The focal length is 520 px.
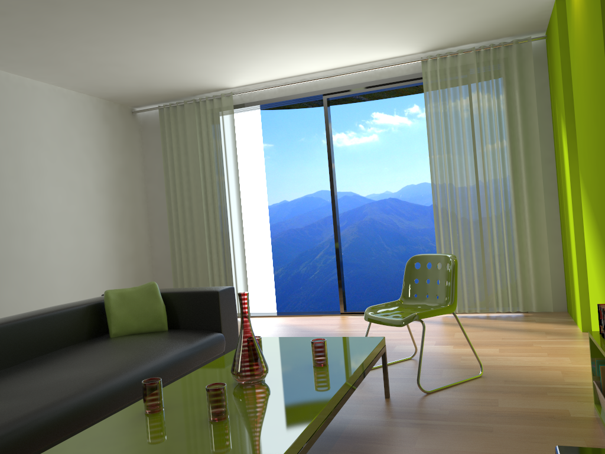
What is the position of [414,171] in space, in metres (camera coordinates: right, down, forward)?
(2.46, -1.22, 11.53)

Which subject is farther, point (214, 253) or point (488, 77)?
point (214, 253)

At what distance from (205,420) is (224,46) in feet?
11.7

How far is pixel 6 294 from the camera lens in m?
4.61

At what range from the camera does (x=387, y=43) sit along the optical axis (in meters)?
4.85

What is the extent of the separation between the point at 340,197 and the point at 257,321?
21.3 feet

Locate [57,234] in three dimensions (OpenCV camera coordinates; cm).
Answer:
(-243, 8, 520)

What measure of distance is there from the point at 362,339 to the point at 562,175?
106 inches

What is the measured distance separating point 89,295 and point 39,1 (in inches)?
121

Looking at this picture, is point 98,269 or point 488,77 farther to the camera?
point 98,269

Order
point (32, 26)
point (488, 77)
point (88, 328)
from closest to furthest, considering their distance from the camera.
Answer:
point (88, 328), point (32, 26), point (488, 77)

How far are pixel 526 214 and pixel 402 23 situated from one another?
2110 millimetres

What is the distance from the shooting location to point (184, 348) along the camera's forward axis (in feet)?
10.4

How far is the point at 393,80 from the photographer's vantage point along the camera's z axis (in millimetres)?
5457

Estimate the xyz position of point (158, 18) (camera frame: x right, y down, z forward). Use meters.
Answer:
(-1.06, -1.55, 3.88)

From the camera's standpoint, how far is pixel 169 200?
6.34 metres

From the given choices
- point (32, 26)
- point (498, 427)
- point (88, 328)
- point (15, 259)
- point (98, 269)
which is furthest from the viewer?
point (98, 269)

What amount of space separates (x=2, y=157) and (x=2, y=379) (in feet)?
9.01

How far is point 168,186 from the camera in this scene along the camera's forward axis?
6.34 m

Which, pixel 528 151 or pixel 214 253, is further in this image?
pixel 214 253

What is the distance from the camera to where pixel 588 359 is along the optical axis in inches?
134

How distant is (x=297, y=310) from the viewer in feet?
39.1

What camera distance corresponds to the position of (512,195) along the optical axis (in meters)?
4.99
